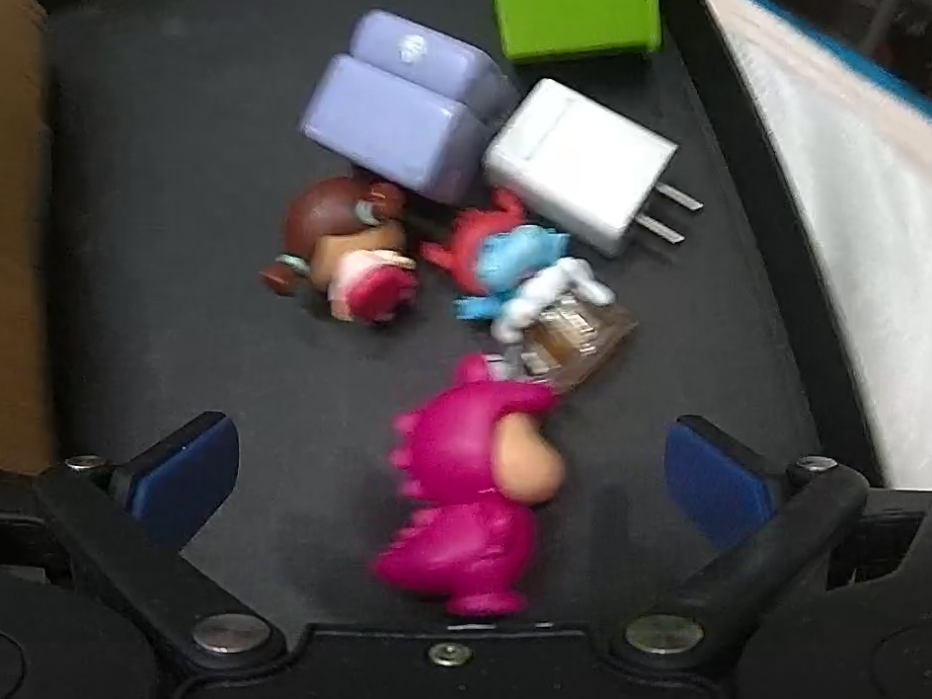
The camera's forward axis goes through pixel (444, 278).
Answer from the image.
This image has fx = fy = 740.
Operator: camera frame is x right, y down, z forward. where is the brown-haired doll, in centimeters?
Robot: -2.9, -0.1, 19.9
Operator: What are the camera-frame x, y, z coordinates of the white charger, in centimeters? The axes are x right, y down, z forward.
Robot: 3.4, -2.5, 20.6
